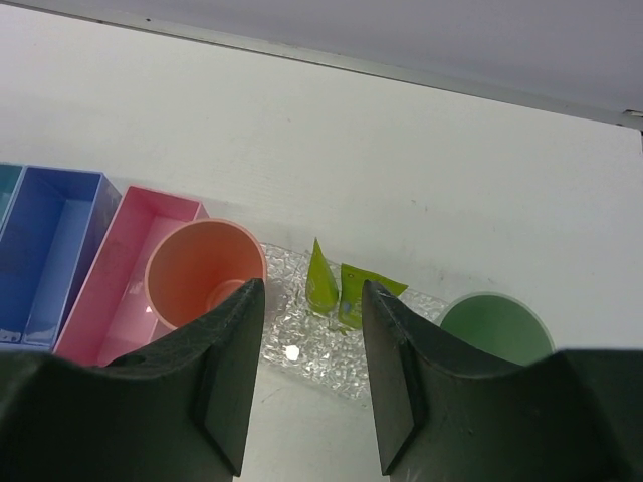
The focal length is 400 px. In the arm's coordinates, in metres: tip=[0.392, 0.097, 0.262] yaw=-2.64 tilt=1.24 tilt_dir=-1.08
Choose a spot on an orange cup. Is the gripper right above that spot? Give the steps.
Orange cup: pixel (204, 260)
Going straight down, the gripper lands at: (309, 353)
Offset right in the picture: about -0.092 m
Offset up in the picture: about 0.071 m
Picture right, in the arm's axes = (cos(yaw), sin(yaw)) = (cos(-2.64), sin(-2.64)) = (-0.877, -0.481)
Picture up, in the arm's axes = (-sin(yaw), cos(yaw)) = (0.481, -0.877)
Move = offset right * picture right + offset up * picture up = -0.092 * (-0.877, -0.481) + 0.071 * (0.481, -0.877) = (0.115, -0.018) m
New position = tip + move = (0.392, 0.097) + (0.115, -0.018) = (0.507, 0.079) m
Distance to move = sqrt(0.115^2 + (-0.018)^2) = 0.116 m
Lined up (within 0.02 m)? 0.116 >= 0.02, so no
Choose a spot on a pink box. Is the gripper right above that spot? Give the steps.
Pink box: pixel (113, 321)
Going straight down, the gripper lands at: (309, 353)
Offset right in the picture: about -0.196 m
Offset up in the picture: about 0.029 m
Picture right, in the arm's axes = (cos(yaw), sin(yaw)) = (cos(-2.64), sin(-2.64)) = (-0.877, -0.481)
Picture up, in the arm's axes = (-sin(yaw), cos(yaw)) = (0.481, -0.877)
Move = offset right * picture right + offset up * picture up = -0.196 * (-0.877, -0.481) + 0.029 * (0.481, -0.877) = (0.186, 0.069) m
New position = tip + move = (0.392, 0.097) + (0.186, 0.069) = (0.578, 0.166) m
Distance to move = sqrt(0.186^2 + 0.069^2) = 0.198 m
Lined up (within 0.02 m)? 0.198 >= 0.02, so no
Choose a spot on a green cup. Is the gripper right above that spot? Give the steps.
Green cup: pixel (492, 321)
Going straight down, the gripper lands at: (309, 353)
Offset right in the picture: about 0.148 m
Offset up in the picture: about 0.016 m
Picture right, in the arm's axes = (cos(yaw), sin(yaw)) = (cos(-2.64), sin(-2.64)) = (-0.877, -0.481)
Picture up, in the arm's axes = (-sin(yaw), cos(yaw)) = (0.481, -0.877)
Move = offset right * picture right + offset up * picture up = 0.148 * (-0.877, -0.481) + 0.016 * (0.481, -0.877) = (-0.122, -0.085) m
New position = tip + move = (0.392, 0.097) + (-0.122, -0.085) = (0.270, 0.012) m
Distance to move = sqrt((-0.122)^2 + (-0.085)^2) = 0.149 m
Lined up (within 0.02 m)? 0.149 >= 0.02, so no
